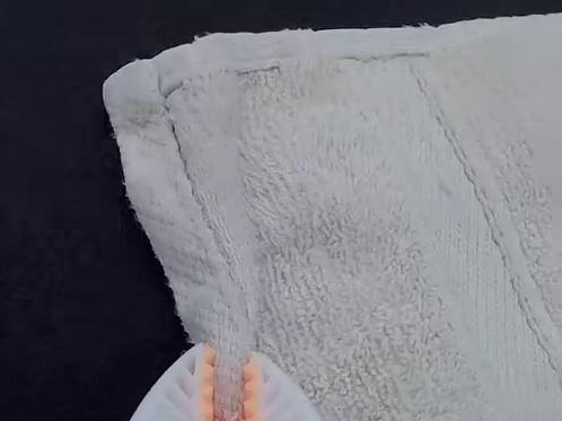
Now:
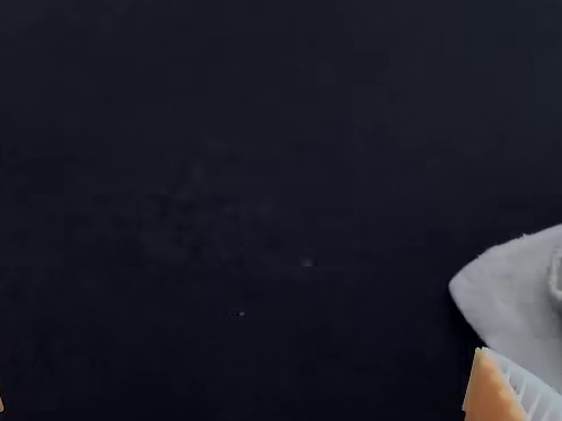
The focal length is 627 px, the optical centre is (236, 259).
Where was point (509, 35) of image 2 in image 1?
out of view
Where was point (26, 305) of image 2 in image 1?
out of view
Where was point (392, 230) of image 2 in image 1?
out of view
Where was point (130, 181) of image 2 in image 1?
out of view
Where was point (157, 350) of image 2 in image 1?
out of view
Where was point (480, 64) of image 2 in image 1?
out of view
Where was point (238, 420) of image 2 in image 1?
out of view
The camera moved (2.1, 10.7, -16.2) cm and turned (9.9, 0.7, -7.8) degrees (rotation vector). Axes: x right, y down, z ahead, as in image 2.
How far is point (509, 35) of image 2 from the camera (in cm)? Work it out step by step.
Same point in image 1: out of view, so can't triangulate
Estimated depth ≈ 38.5 cm
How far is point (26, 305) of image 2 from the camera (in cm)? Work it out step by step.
Same point in image 1: out of view, so can't triangulate
Estimated depth ≈ 21.5 cm
